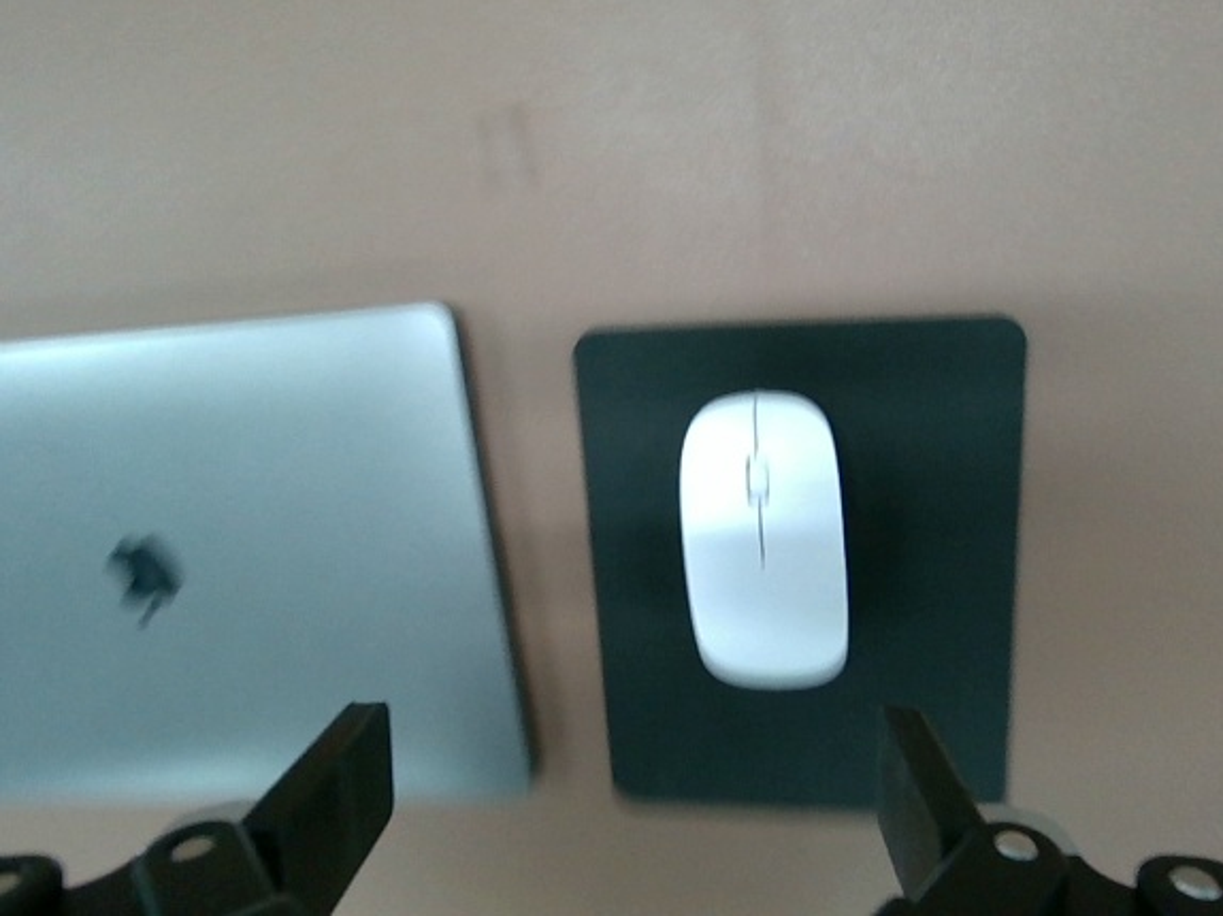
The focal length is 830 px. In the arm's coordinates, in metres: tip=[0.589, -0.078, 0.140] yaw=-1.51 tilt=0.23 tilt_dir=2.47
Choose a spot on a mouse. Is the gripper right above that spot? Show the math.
Mouse: at (763, 559)
Going straight down, the gripper lands at: (716, 494)
Offset right in the picture ≈ 0.017 m
Offset up in the picture ≈ -0.022 m
Picture right, in the arm's axes = (cos(yaw), sin(yaw)) = (cos(-1.51), sin(-1.51)) = (0.061, -0.998)
Picture up, in the arm's axes = (-sin(yaw), cos(yaw)) = (0.998, 0.061)
Move = offset right · picture right + offset up · picture up = 0.017 · (0.061, -0.998) + (-0.022) · (0.998, 0.061) = (-0.021, -0.018) m
New position = tip + move = (0.589, -0.078) + (-0.021, -0.018) = (0.568, -0.096) m
Length of the move = √((-0.021)² + (-0.018)²) = 0.028 m
Lined up (within 0.02 m)? 0.028 ≥ 0.02, so no
